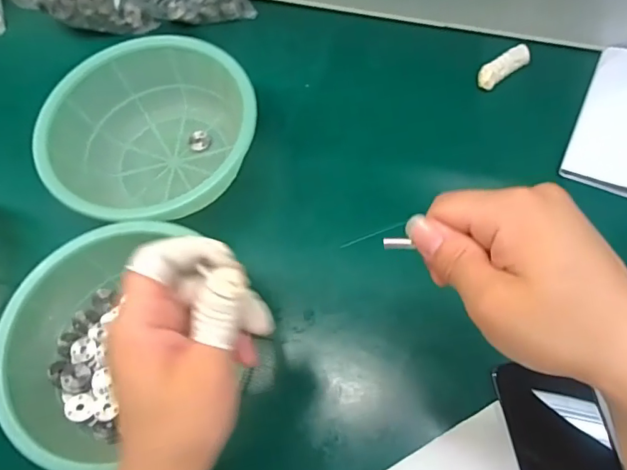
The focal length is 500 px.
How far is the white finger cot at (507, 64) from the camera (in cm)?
49.3
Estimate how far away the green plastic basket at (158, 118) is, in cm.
45.8
